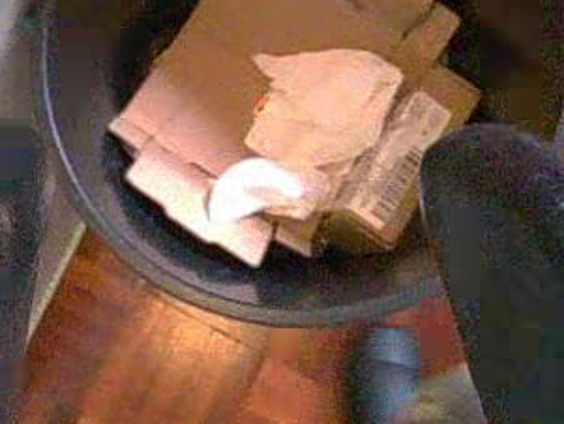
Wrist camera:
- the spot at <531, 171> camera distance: 8.7cm
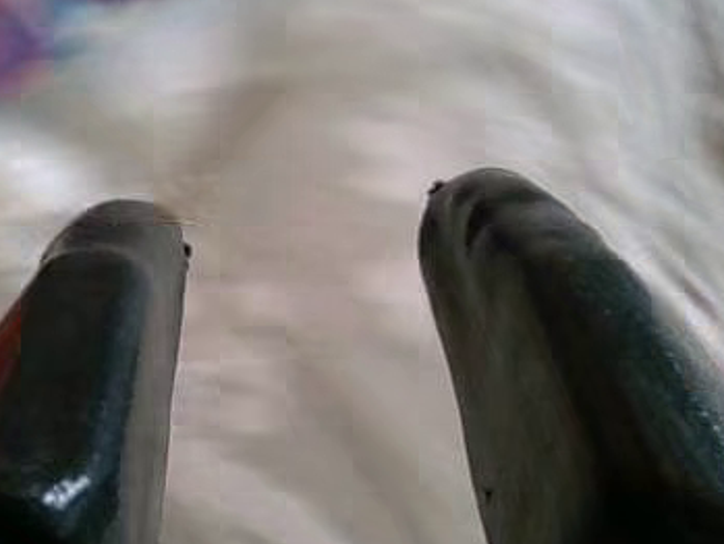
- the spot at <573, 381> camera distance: 6.5cm
